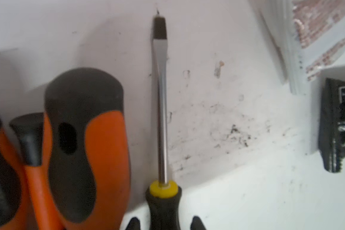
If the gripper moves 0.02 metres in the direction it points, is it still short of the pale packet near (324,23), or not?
Yes
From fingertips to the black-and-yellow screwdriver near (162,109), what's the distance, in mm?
About 52 millimetres
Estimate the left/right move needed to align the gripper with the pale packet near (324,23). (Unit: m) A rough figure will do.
Right by 0.07 metres
